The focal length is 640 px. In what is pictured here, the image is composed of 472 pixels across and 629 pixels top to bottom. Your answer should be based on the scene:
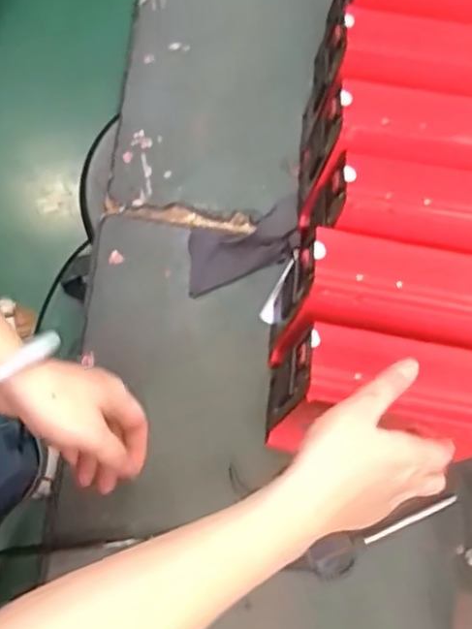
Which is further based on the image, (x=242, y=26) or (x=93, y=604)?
(x=242, y=26)

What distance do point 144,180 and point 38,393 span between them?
305mm

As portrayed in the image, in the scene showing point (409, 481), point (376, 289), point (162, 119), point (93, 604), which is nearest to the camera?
point (93, 604)

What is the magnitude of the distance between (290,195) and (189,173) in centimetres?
10.6

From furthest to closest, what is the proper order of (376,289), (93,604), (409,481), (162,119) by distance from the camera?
(162,119) → (376,289) → (409,481) → (93,604)

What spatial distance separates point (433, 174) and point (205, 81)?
0.864 ft

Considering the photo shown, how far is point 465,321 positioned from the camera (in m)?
0.508

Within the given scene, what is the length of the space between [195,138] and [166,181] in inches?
2.28

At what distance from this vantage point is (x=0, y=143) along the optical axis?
1.354 m

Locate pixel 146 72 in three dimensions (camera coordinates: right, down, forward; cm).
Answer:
(-9.7, -26.0, 65.8)

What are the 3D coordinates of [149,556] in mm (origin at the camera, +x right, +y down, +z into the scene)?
(-52, 139, 374)

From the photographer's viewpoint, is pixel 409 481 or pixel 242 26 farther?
pixel 242 26

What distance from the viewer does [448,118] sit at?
1.801ft

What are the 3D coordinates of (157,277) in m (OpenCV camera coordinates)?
(-0.080, -0.039, 0.624)

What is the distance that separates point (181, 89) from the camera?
66.0 centimetres

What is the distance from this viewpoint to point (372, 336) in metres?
0.508

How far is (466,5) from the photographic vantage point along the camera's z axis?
0.559 meters

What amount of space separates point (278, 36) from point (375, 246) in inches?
11.76

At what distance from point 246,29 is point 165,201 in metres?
0.213

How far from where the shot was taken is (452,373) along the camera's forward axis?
1.668 ft

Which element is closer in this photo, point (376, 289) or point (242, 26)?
point (376, 289)

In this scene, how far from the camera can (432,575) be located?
0.606 m

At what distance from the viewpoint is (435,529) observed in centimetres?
61.4
